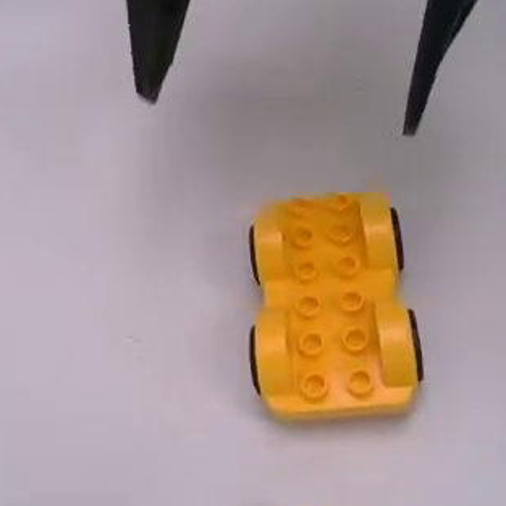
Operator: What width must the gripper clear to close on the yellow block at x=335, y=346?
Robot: 5.2 centimetres.
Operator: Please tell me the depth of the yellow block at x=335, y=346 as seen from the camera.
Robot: 23.2 centimetres.
